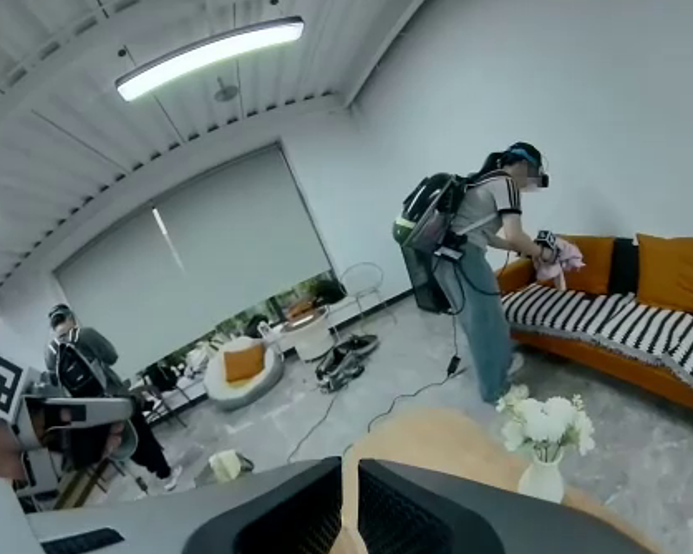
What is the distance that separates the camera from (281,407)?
6.427 ft

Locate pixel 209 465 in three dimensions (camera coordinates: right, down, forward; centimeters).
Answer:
(-82.5, 105.5, 108.5)

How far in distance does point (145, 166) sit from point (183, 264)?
1.277 m

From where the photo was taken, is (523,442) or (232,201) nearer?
(523,442)

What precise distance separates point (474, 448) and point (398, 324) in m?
2.185

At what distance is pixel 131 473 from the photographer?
160.1 cm

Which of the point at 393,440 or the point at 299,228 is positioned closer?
the point at 393,440

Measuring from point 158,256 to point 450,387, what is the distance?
3430mm

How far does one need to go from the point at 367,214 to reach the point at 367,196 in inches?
9.34

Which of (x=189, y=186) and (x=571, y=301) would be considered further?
(x=189, y=186)

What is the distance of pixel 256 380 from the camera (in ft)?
7.700

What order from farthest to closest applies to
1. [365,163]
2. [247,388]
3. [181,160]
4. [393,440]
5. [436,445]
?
[365,163] → [181,160] → [247,388] → [393,440] → [436,445]

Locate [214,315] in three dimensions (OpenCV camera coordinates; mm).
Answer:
(-1679, 440, 2958)

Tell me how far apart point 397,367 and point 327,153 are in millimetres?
2684

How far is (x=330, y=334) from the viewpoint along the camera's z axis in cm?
292.9

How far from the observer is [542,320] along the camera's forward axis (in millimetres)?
1152

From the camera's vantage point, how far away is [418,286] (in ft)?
9.079

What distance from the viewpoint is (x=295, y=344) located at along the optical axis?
2.746 m

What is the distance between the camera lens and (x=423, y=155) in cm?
248.3

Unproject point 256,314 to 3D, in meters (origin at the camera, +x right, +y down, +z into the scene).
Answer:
(-1.172, 0.454, 3.121)

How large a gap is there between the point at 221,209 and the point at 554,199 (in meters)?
3.306

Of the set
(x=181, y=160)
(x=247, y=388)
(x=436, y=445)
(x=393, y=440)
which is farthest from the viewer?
(x=181, y=160)

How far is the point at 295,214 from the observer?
3268mm
